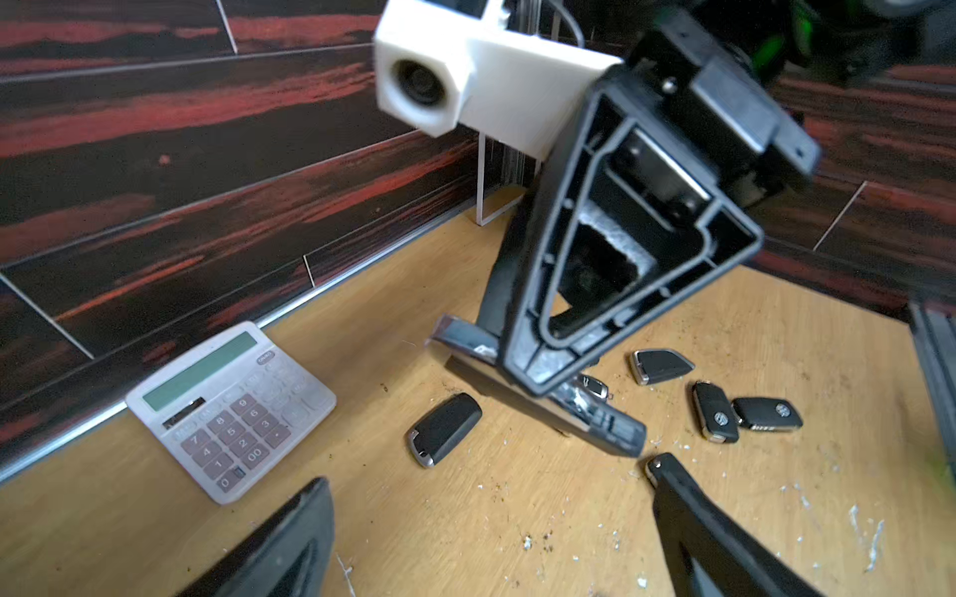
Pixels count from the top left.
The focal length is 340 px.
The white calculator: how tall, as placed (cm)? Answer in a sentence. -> The white calculator rises 3.5 cm from the table.
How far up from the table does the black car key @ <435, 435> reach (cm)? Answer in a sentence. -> In this pose, the height of the black car key @ <435, 435> is 1.9 cm.
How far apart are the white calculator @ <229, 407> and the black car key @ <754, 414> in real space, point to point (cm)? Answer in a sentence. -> distance from the white calculator @ <229, 407> to the black car key @ <754, 414> is roughly 53.6 cm
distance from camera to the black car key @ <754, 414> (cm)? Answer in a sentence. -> The camera sees the black car key @ <754, 414> at a depth of 35.7 cm.
